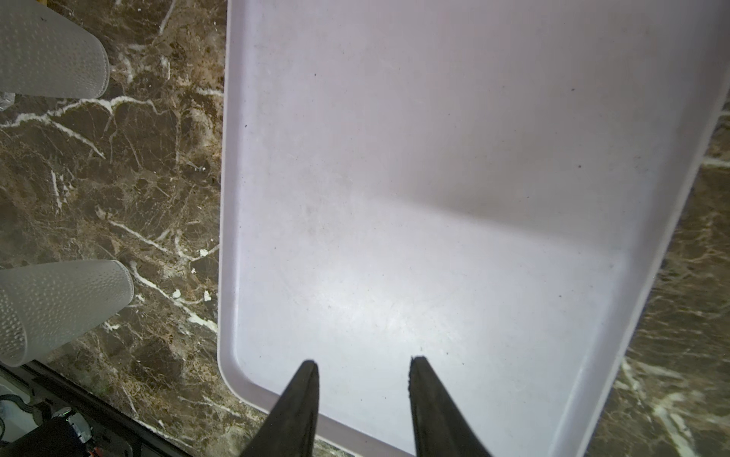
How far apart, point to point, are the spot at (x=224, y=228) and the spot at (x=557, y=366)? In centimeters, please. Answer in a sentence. The spot at (x=224, y=228) and the spot at (x=557, y=366) are 24.8 cm apart.
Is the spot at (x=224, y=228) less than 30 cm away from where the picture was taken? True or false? True.
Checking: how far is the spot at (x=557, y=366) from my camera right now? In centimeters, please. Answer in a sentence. Relative to the camera, the spot at (x=557, y=366) sits at a depth of 15.7 cm.
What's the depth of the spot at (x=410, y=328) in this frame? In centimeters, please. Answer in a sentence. The camera is separated from the spot at (x=410, y=328) by 18.1 cm.
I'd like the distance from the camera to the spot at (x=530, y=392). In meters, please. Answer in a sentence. In camera coordinates, the spot at (x=530, y=392) has a depth of 0.164 m.
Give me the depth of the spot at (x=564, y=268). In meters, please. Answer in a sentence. The spot at (x=564, y=268) has a depth from the camera of 0.148 m.
